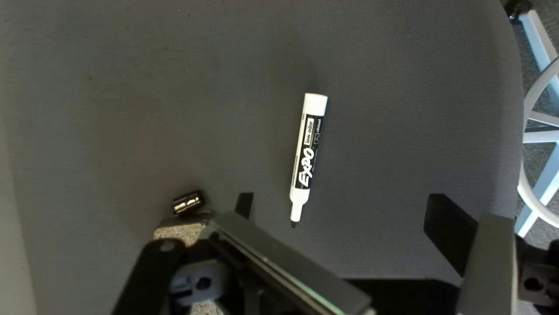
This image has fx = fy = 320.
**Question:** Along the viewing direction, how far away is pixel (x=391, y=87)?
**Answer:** 11 inches, roughly.

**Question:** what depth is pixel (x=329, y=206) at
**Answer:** Pixel (x=329, y=206) sits about 12 inches away.

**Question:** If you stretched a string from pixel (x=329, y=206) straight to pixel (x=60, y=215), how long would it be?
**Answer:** That's roughly 10 inches.

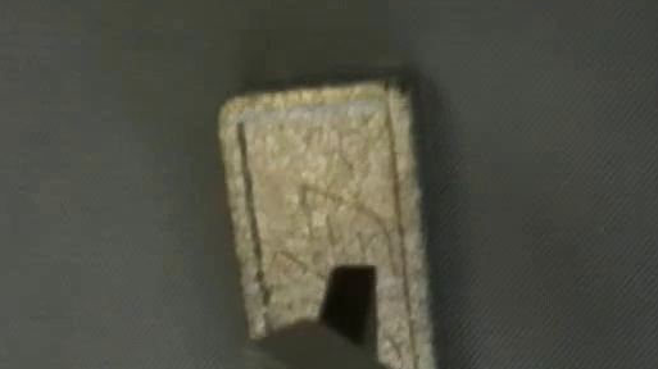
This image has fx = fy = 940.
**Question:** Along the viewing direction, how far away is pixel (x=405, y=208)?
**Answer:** 10 inches, roughly.

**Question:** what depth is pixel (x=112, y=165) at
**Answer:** Pixel (x=112, y=165) sits about 11 inches away.

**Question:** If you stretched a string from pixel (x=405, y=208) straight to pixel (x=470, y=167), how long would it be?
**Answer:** That's roughly 1 inch.

